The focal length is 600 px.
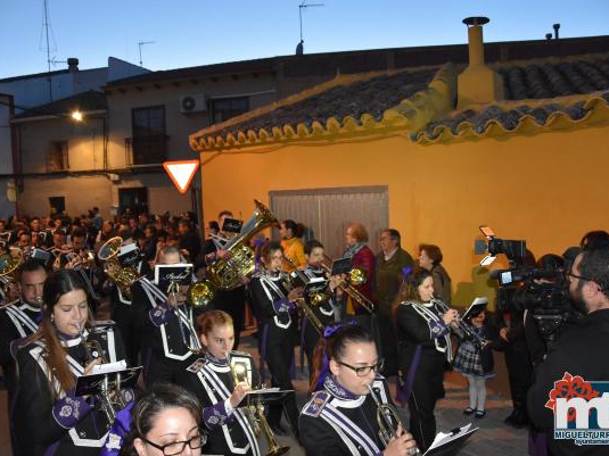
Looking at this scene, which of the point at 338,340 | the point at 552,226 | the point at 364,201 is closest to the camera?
the point at 338,340

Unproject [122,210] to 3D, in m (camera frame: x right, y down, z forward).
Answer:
(-7.89, -0.74, 25.89)

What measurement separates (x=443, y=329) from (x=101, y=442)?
293 centimetres

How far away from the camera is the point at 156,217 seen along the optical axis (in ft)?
66.9

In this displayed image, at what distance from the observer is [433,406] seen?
526cm

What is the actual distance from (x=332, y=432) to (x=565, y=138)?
614 centimetres

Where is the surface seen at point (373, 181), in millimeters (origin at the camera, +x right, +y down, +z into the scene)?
(1131, -761, 9829)

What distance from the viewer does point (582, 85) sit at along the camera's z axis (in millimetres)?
10039

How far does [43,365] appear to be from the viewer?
3.33 m

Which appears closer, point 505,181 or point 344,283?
point 344,283

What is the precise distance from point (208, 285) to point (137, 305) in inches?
34.1

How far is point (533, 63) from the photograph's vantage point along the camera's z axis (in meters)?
13.6

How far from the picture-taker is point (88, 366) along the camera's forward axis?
3227 millimetres

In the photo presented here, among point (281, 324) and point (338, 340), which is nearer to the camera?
point (338, 340)

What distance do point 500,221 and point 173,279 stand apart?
488 centimetres

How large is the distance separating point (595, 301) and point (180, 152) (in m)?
22.6

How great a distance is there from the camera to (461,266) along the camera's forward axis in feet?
29.3

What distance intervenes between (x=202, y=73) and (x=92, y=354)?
68.9 ft

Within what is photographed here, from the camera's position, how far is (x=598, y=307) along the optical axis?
3.19 m

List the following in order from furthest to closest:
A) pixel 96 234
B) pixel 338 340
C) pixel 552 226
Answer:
pixel 96 234
pixel 552 226
pixel 338 340

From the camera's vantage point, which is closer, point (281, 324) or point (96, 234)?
point (281, 324)

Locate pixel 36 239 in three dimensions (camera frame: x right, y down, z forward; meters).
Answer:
(-5.80, 0.25, 12.93)

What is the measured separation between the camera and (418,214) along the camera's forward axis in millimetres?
9349
